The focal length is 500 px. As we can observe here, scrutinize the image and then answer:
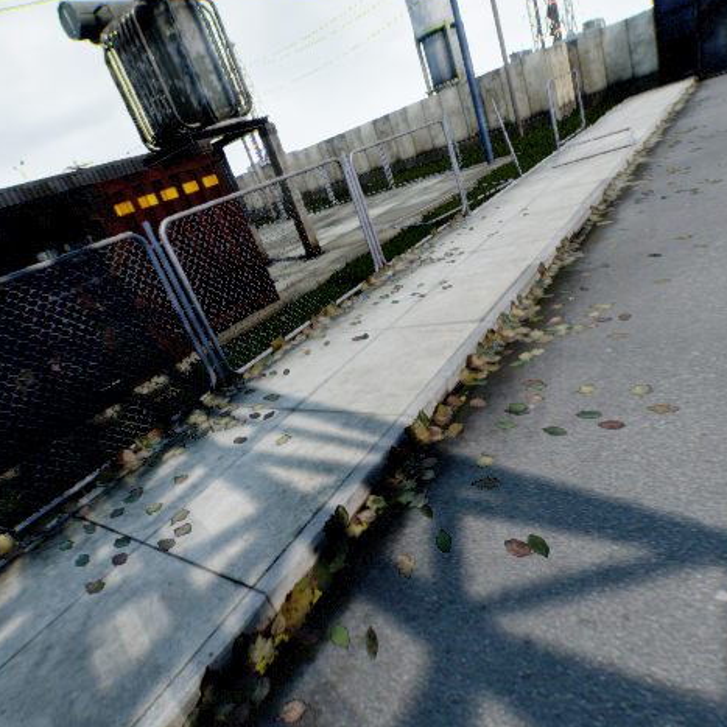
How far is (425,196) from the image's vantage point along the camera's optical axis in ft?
56.6

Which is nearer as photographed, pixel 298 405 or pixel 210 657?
pixel 210 657

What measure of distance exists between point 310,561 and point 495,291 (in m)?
4.25

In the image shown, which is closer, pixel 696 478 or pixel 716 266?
pixel 696 478

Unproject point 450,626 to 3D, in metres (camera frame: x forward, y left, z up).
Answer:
(2.63, -0.46, -1.37)

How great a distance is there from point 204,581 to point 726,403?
12.1ft

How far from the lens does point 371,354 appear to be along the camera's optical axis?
5.85m

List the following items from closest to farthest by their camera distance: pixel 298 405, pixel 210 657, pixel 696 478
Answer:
pixel 210 657 → pixel 696 478 → pixel 298 405

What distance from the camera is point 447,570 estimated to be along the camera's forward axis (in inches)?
116

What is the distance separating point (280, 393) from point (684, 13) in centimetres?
2964

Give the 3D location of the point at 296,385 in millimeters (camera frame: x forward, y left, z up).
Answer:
(5779, 769, -248)

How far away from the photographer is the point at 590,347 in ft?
15.3

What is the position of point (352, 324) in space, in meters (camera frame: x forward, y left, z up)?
(6.86, 0.14, 0.54)

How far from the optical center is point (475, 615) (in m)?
2.63

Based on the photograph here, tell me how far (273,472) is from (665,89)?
91.4 ft

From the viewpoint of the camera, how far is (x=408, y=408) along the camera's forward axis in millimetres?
4404

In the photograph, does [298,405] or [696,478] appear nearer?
[696,478]

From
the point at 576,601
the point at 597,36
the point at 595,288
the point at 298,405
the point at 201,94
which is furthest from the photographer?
the point at 597,36

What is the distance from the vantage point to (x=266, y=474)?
167 inches

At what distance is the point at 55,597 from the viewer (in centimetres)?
370

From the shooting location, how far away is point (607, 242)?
7.18 m

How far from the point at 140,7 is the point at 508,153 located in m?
14.6

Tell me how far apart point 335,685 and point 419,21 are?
51686mm
